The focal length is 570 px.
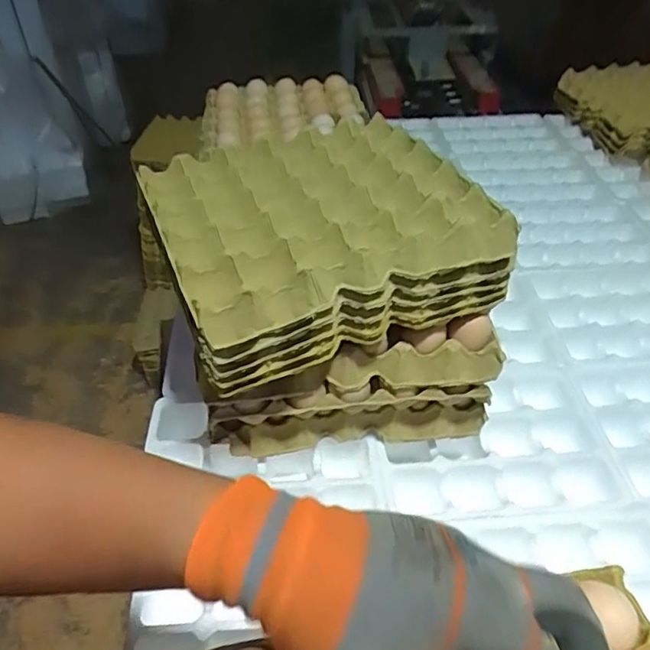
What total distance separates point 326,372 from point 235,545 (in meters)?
0.32

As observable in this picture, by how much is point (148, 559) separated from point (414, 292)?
321mm

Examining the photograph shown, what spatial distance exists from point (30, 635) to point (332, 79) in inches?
50.93

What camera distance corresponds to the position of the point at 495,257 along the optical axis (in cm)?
49.6

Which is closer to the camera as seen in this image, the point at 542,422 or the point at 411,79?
the point at 542,422

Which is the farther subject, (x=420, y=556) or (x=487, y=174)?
(x=487, y=174)

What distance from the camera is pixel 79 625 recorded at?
4.068 feet

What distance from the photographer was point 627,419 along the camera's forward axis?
633 millimetres

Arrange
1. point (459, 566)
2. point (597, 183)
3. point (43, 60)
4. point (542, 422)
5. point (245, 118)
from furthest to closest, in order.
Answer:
point (43, 60) > point (597, 183) > point (245, 118) > point (542, 422) > point (459, 566)

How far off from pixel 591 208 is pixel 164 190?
71.7 centimetres

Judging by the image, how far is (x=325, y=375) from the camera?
53.3 cm

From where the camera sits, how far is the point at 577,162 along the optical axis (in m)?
1.05

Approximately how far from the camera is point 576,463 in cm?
58.5

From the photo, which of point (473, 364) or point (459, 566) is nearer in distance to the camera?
point (459, 566)

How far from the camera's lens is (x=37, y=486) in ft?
0.81

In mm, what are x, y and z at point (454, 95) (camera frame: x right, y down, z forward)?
(384, -681, 1680)

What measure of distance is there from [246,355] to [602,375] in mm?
463

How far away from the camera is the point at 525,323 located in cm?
73.5

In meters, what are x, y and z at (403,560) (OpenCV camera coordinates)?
(0.029, 0.089, 0.213)

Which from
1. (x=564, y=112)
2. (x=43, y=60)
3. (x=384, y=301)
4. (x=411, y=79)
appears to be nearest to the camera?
(x=384, y=301)

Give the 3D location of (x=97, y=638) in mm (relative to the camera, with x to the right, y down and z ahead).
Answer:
(-492, 678, 1226)

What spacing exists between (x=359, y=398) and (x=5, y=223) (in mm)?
2067

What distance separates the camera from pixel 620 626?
30.9 centimetres
